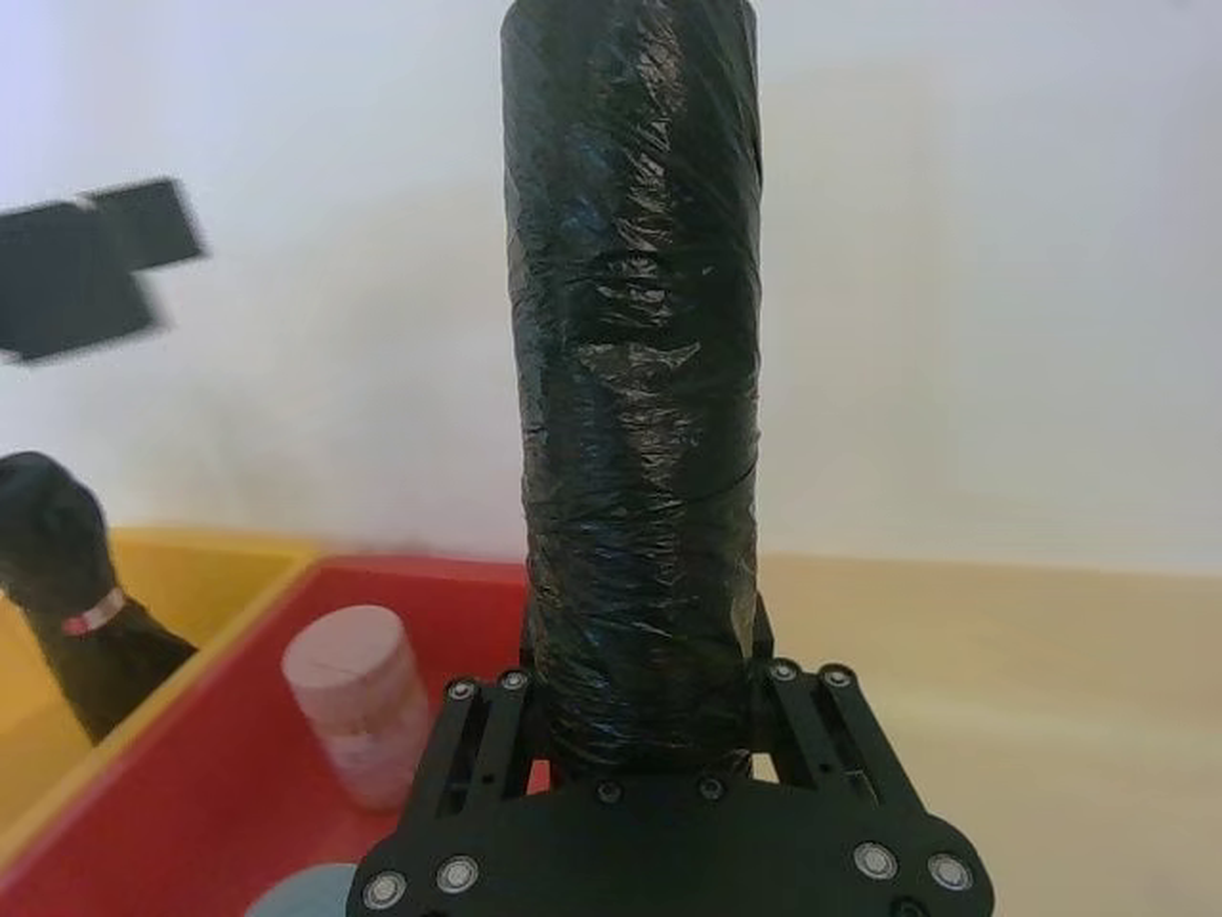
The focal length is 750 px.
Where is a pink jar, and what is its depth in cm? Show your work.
Pixel: (350, 667)
Opposite edges: (316, 734), (420, 682)
Size in the image = sqrt((420 - 316)^2 + (734 - 682)^2) = 116 px
Physical size ≈ 4.6 cm
Distance = focal length * physical size / size in the image = 750 * 4.6 / 116 = 29.7 cm
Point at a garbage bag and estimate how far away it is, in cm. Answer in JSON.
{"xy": [634, 180], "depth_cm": 11.0}
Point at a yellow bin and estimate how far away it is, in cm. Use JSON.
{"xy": [205, 583], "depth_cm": 43.6}
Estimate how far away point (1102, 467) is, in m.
0.290
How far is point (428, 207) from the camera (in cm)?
31.5
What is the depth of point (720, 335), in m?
0.120
